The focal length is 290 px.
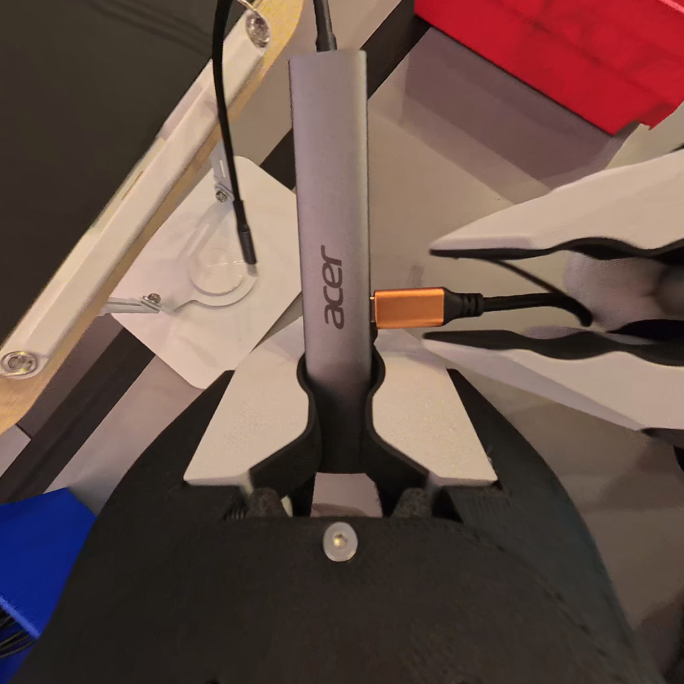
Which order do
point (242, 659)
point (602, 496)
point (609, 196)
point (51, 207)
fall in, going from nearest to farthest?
point (242, 659), point (609, 196), point (51, 207), point (602, 496)

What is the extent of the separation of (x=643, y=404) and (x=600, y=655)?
0.065 metres

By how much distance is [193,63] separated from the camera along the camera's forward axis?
0.140 metres

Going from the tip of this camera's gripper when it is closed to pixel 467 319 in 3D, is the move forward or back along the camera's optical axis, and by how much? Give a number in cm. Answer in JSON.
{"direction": "forward", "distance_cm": 16.1}

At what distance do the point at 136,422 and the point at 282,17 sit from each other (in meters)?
0.351

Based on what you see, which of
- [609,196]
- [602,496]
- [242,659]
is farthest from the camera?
[602,496]

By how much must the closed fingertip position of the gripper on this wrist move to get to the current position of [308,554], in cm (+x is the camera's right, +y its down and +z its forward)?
(-0.6, 4.6, -9.5)

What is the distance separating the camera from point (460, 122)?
12.59 inches

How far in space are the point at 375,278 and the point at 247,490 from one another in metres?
0.271

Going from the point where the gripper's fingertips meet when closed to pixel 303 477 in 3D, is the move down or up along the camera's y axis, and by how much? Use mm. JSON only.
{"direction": "down", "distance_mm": 45}

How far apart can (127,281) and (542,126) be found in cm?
48.4

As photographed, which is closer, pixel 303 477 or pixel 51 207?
pixel 303 477

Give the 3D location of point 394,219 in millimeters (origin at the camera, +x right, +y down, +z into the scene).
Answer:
(57, -134, 312)

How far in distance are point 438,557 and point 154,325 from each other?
34.1cm

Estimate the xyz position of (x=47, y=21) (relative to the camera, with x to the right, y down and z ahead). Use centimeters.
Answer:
(-11.6, -12.6, 11.3)

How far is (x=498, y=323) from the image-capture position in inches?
11.78

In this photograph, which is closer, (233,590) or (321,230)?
(233,590)

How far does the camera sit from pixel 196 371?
0.300 meters

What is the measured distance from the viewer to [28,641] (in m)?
0.270

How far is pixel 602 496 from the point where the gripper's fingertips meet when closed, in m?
0.331

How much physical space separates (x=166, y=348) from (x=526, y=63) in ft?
1.584

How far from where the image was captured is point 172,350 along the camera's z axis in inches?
11.92

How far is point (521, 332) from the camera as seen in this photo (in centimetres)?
29.7

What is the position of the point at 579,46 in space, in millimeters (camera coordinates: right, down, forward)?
(218, -271, 263)

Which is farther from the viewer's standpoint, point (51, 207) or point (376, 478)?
point (51, 207)

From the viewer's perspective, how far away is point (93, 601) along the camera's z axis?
0.045 m

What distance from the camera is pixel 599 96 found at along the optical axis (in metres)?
0.286
